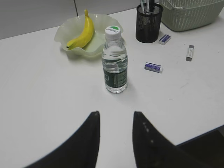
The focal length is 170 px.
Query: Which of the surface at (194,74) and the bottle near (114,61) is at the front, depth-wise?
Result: It looks like the bottle near (114,61) is nearer.
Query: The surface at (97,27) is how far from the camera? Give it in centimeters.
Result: About 62.8 cm from the camera.
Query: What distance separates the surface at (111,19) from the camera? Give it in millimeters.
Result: It's 603 mm away.
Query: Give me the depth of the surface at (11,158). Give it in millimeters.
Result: That's 345 mm.
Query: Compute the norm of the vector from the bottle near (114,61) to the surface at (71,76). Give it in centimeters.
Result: approx 17.7 cm
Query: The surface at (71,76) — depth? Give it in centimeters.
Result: Roughly 48.9 cm from the viewpoint.
